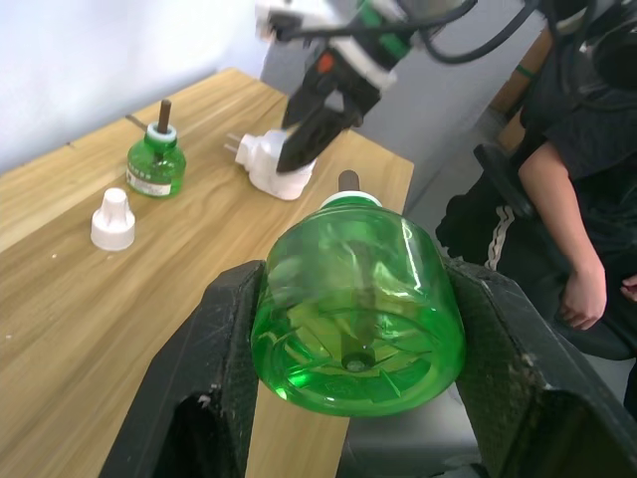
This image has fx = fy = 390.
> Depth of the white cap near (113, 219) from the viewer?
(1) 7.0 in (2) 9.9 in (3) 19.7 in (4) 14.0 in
2
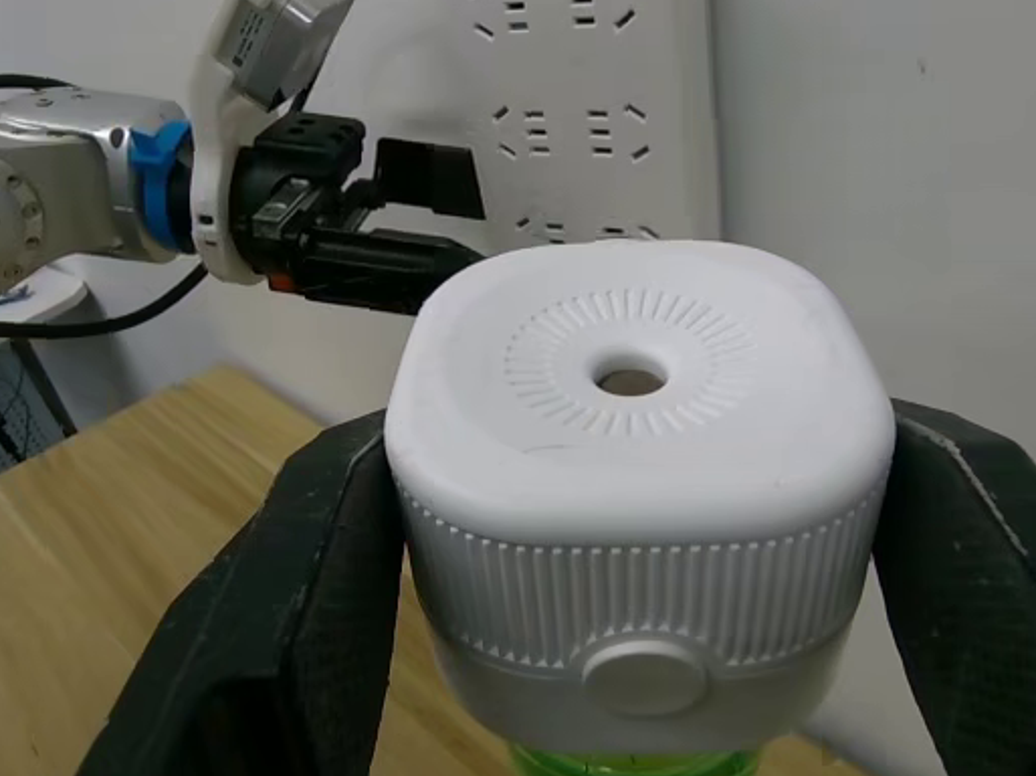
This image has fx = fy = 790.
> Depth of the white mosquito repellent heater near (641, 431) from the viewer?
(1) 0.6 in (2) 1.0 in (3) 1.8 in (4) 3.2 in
4
